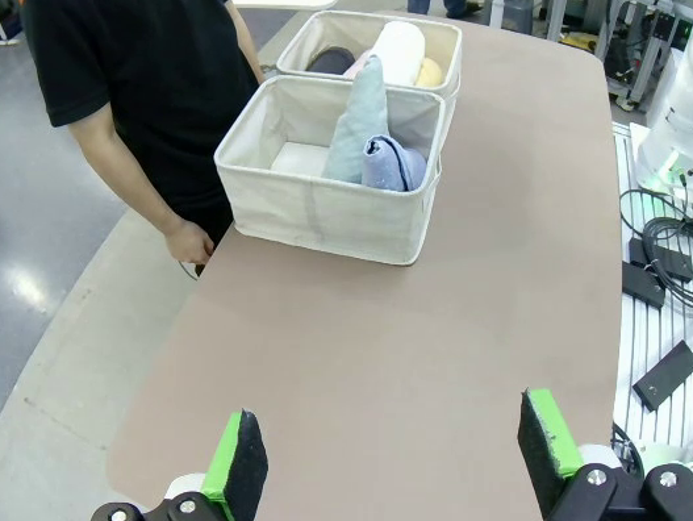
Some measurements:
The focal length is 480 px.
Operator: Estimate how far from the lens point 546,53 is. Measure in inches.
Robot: Somewhere near 38.8 in.
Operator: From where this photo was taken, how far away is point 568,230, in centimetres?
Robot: The depth is 68.8 cm.
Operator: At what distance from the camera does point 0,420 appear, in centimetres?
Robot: Depth: 139.0 cm.
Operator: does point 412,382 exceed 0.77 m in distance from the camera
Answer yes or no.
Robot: no
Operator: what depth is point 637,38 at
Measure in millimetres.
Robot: Estimated at 2127 mm.
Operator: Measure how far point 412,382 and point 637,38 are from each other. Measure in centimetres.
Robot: Close to 260.7 cm.
